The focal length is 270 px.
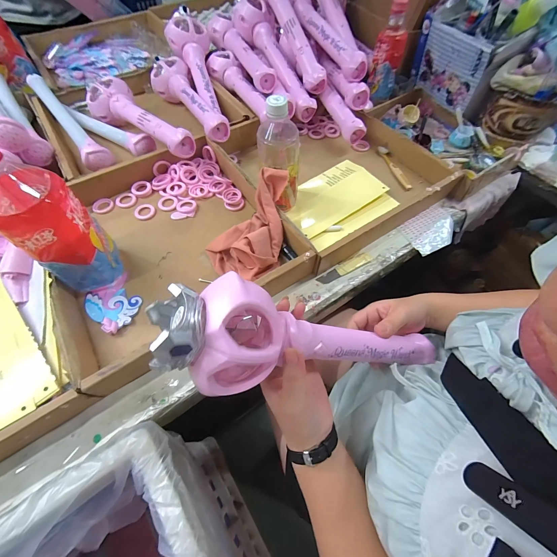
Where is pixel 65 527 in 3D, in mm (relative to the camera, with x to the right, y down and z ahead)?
(-230, 269, 290)

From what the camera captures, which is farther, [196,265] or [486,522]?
[196,265]

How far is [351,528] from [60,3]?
59.42 inches

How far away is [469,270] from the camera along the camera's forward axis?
2.928ft

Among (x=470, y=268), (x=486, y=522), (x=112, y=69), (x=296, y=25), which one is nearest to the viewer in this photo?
(x=486, y=522)

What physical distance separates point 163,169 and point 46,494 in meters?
0.518

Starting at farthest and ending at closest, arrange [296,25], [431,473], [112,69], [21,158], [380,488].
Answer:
[112,69]
[296,25]
[21,158]
[380,488]
[431,473]

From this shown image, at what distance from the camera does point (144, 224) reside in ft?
1.614

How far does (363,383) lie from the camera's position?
0.408 metres

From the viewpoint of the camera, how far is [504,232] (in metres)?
0.807

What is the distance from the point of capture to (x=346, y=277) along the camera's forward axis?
1.469 ft

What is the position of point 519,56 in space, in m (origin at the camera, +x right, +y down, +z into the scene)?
(0.476, -0.440, 0.532)

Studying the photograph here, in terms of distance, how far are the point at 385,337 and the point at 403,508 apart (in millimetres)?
165

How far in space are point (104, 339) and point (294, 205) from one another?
0.383 m

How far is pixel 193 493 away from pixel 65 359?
0.221 metres

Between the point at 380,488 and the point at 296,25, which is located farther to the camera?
the point at 296,25

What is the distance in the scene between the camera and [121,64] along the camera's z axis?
76.2 cm

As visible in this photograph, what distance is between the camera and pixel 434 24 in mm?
557

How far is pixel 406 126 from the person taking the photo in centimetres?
64.1

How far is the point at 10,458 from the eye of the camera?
31.9cm

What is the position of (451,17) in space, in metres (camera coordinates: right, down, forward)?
(0.350, -0.530, 0.545)

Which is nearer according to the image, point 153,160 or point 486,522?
point 486,522

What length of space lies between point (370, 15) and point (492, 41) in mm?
315
